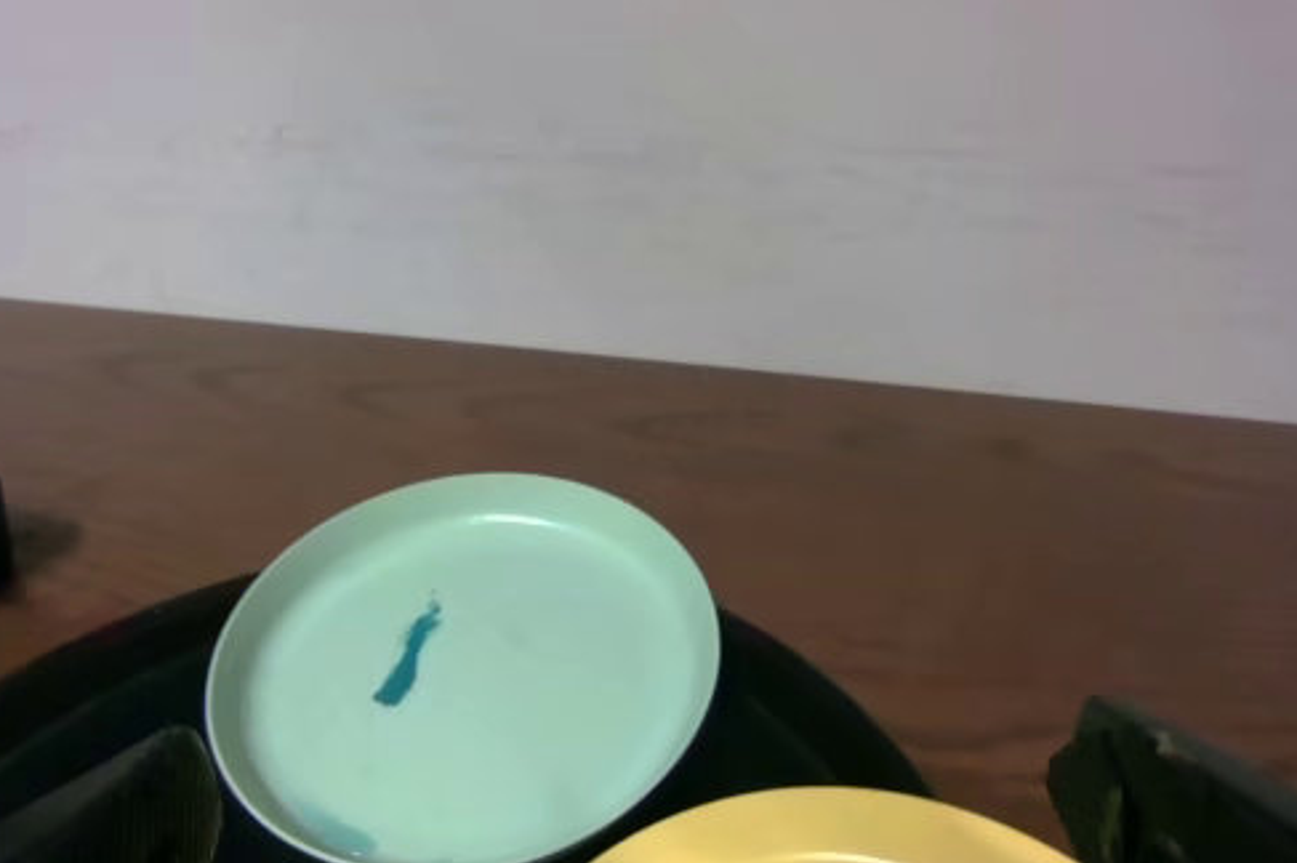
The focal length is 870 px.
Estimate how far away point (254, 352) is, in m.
0.634
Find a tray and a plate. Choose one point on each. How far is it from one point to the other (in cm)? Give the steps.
Tray: at (110, 688), depth ~ 33.2 cm
Plate: at (467, 661), depth ~ 33.6 cm
Offset in the image plane ~ 13.9 cm
Depth offset = 33.6 - 33.2 = 0.4 cm
Straight-line distance = sqrt(offset in the image plane**2 + depth offset**2) = sqrt(13.9**2 + 0.4**2) = 13.9 cm
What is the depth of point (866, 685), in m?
0.345
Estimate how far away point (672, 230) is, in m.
0.582
